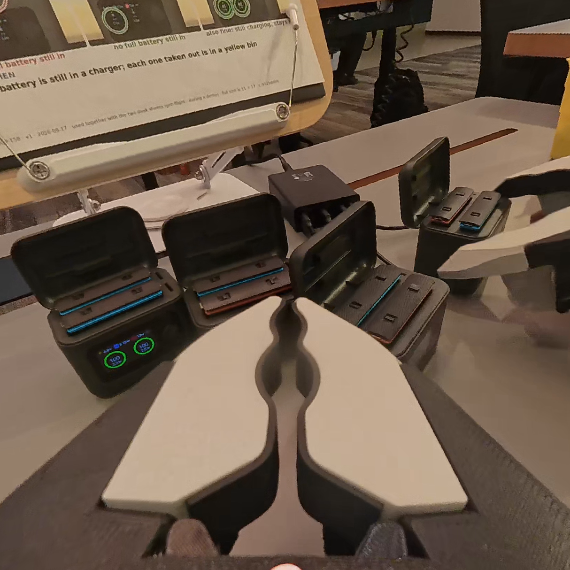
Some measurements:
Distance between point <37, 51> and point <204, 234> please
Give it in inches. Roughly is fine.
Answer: My estimate is 7 inches.
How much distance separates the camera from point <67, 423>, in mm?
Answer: That's 222 millimeters.
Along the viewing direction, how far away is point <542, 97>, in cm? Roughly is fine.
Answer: Depth: 100 centimeters.
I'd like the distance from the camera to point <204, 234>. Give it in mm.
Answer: I'd estimate 242 millimeters.
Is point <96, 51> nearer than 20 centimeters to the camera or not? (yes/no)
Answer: No.
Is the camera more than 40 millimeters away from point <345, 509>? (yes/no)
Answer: Yes.
